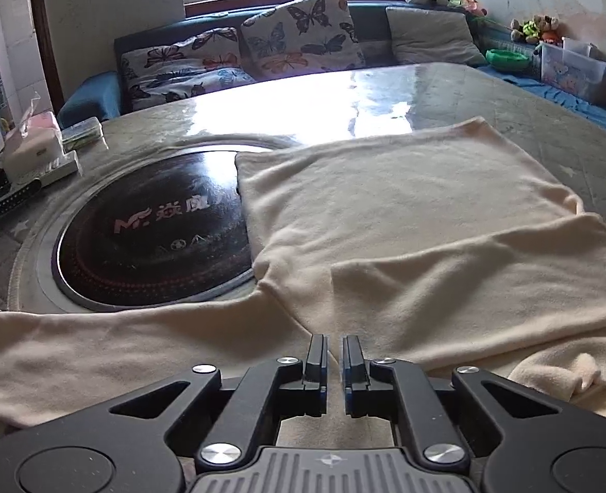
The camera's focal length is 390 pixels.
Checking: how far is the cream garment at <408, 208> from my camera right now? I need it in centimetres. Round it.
Depth: 29 centimetres.
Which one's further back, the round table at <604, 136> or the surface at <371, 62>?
That's the surface at <371, 62>.
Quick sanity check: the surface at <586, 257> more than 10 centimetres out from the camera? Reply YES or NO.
YES
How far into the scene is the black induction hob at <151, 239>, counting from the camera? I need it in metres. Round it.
The camera is 0.29 metres from the black induction hob at <151, 239>.
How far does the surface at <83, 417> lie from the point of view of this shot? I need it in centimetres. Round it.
Roughly 6 centimetres from the viewpoint.
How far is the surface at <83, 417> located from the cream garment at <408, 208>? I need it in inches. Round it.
I'd say 10 inches.
